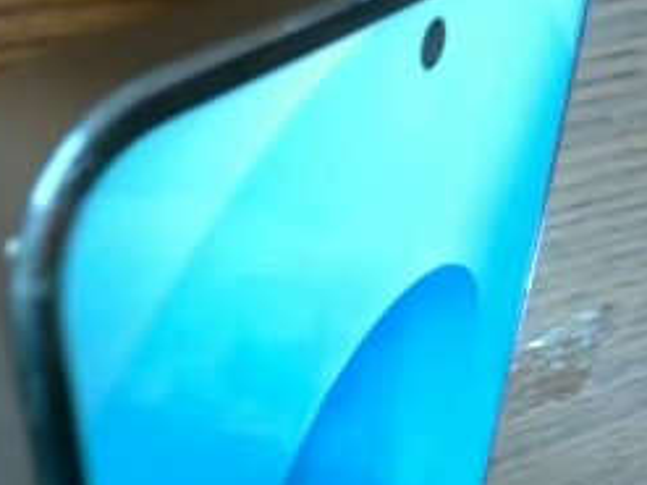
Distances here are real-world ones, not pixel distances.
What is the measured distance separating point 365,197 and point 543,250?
5.4cm

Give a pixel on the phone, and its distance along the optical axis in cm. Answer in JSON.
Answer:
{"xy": [305, 389], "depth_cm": 6.7}

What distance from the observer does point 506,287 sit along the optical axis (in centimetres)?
9.5

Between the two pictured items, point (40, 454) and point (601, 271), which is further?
point (601, 271)

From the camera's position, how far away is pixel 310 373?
67 millimetres

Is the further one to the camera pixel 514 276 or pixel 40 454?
pixel 514 276

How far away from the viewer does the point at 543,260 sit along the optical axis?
113 millimetres

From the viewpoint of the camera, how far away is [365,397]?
0.250ft

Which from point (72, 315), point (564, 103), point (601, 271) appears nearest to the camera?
point (72, 315)

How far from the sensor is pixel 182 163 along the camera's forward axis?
0.048 m

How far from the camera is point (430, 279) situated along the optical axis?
78mm

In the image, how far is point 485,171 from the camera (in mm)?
81

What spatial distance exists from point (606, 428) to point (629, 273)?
0.108 ft

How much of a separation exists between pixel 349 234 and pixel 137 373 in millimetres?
21

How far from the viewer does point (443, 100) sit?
0.070 metres

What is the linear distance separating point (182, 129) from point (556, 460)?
0.373 feet

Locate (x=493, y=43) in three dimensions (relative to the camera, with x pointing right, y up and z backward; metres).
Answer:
(0.014, 0.017, -0.074)

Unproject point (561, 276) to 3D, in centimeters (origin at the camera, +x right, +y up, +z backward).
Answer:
(3.2, -0.5, -11.8)
